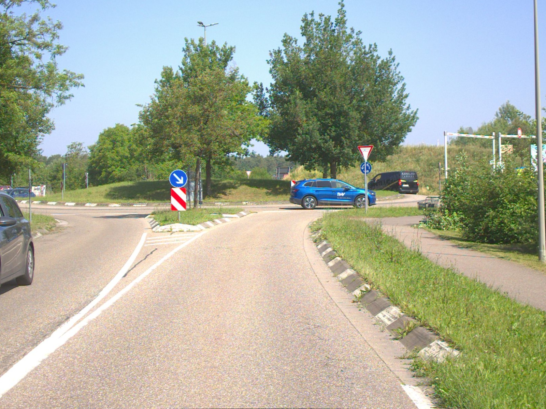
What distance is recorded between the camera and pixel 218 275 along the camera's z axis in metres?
19.3

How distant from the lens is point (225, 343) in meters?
11.0

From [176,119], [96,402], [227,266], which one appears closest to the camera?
[96,402]

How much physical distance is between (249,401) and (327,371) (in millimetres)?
1444

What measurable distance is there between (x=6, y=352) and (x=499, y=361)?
439 cm

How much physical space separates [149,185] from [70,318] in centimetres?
6062

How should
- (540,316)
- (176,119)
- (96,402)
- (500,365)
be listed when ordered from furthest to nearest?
(176,119)
(540,316)
(500,365)
(96,402)

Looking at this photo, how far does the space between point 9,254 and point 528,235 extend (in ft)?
71.6

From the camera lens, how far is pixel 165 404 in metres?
8.01

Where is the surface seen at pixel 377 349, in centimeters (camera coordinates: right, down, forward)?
(96, 133, 1074)

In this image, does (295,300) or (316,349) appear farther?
(295,300)

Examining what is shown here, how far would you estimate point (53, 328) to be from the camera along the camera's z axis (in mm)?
12127

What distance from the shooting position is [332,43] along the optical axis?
70.2 meters

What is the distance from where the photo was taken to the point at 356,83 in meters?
69.9

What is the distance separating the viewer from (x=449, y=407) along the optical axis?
789cm

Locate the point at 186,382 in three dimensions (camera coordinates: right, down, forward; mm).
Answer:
(-649, 1329, 8758)

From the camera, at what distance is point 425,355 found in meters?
9.52

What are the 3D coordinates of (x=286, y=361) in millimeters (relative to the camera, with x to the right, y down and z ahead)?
(111, 1314, 9837)

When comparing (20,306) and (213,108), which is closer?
(20,306)

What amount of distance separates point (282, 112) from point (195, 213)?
25487 millimetres

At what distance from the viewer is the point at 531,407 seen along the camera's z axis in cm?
711

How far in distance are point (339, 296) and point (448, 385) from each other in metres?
7.61

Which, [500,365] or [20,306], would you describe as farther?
[20,306]
